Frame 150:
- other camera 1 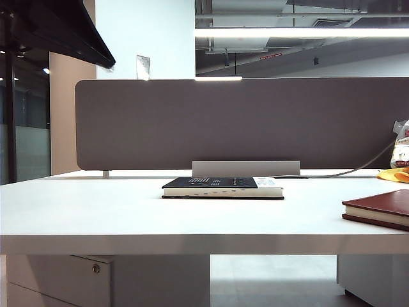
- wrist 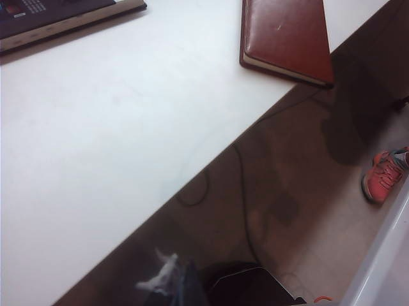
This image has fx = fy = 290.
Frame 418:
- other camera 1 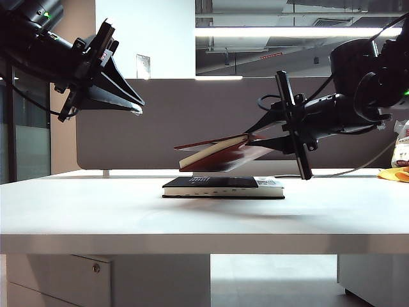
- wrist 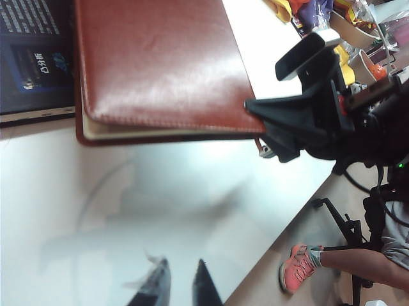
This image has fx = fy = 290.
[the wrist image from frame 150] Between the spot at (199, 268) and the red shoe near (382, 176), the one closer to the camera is the spot at (199, 268).
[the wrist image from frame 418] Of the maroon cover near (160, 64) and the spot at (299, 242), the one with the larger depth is the spot at (299, 242).
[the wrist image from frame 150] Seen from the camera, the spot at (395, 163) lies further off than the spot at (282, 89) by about 87.5 cm.
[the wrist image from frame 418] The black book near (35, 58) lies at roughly 25.0 cm from the camera.
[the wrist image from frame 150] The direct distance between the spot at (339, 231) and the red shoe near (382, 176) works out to 32.2 cm.
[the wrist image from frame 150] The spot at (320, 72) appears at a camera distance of 43.1 cm.
